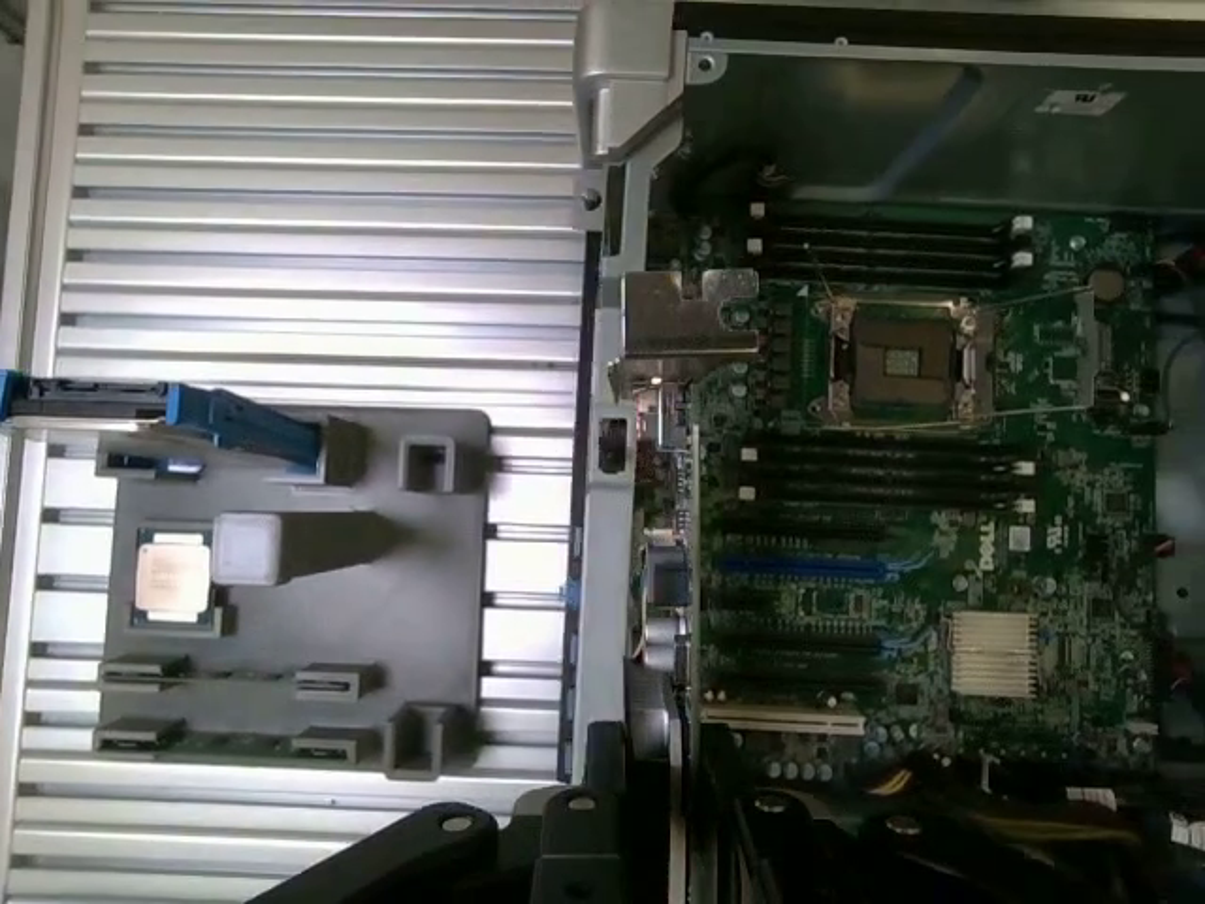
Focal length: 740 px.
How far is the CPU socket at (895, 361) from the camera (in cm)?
40.8
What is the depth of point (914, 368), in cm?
41.2
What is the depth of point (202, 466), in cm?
43.3
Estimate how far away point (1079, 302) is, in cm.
41.4
